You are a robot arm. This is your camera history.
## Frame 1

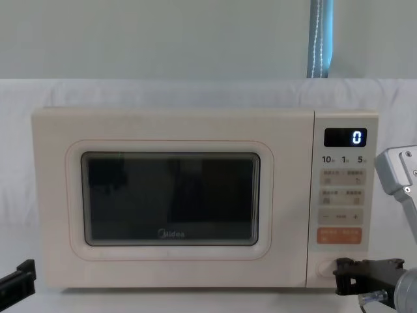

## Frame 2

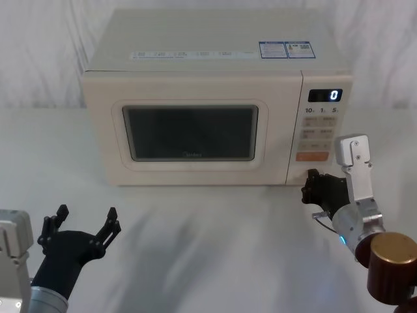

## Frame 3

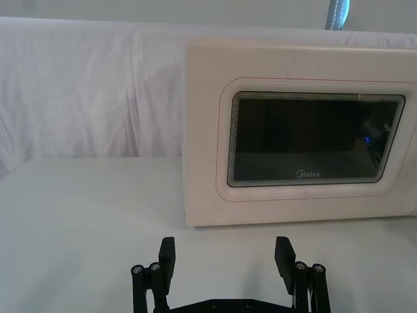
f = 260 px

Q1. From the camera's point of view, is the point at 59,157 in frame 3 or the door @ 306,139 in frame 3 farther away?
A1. The point at 59,157 in frame 3.

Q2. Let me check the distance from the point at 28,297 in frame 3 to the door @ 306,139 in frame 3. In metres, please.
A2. 0.367 metres.

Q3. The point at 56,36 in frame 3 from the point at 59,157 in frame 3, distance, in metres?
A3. 0.293 metres.

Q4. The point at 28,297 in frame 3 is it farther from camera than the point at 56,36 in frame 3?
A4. No.

